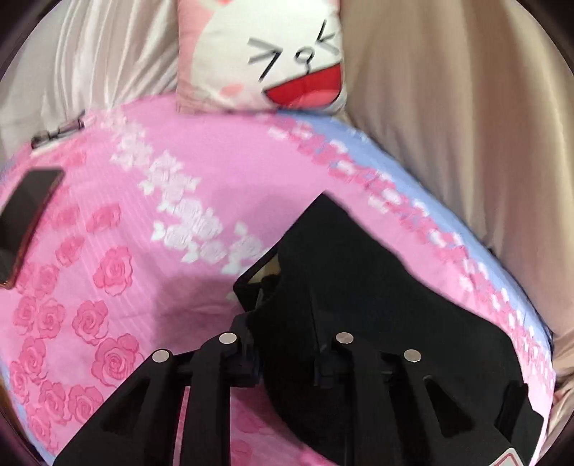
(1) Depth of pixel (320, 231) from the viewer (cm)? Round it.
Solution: 18 centimetres
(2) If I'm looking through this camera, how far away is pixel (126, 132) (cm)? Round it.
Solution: 23 centimetres
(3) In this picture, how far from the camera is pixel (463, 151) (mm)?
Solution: 295 millimetres
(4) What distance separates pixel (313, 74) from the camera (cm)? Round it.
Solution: 33 centimetres
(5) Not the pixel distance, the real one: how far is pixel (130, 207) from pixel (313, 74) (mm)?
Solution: 382 millimetres
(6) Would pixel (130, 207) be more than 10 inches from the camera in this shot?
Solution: no
